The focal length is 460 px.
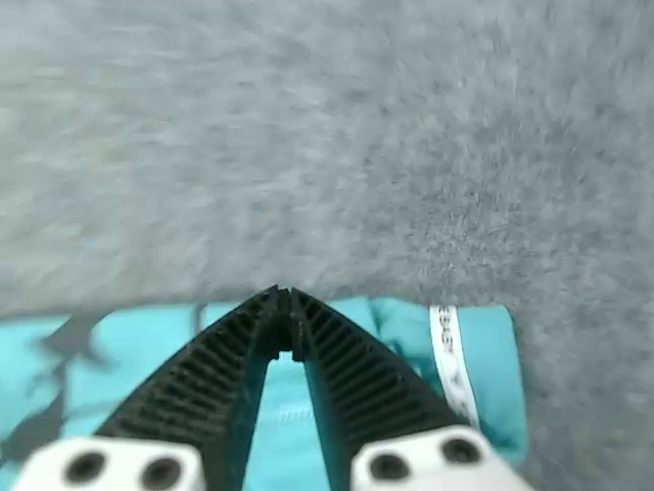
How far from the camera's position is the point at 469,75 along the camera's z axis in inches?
7.35

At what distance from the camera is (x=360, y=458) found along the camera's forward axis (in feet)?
0.247

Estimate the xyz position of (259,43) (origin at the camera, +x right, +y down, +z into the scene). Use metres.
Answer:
(-0.025, -0.077, 0.185)

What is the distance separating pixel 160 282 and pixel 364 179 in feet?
0.300

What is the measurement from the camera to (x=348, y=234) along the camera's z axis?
18.7cm

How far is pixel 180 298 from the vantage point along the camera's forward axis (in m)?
0.187

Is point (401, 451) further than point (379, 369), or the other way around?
point (379, 369)

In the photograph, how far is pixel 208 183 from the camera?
7.34 inches

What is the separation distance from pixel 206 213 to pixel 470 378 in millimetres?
117

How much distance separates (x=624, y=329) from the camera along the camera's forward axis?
189 millimetres

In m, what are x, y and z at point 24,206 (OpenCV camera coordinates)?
(-0.118, -0.013, 0.186)

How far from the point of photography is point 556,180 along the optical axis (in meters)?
0.189

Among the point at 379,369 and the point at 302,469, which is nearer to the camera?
the point at 379,369

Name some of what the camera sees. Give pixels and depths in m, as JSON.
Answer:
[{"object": "white neck label", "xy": [447, 349], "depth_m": 0.164}]

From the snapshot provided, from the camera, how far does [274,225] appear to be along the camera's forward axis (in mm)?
186

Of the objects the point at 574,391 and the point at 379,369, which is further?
the point at 574,391

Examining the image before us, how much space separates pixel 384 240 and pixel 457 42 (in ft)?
0.276

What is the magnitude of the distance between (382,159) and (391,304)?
0.058 m
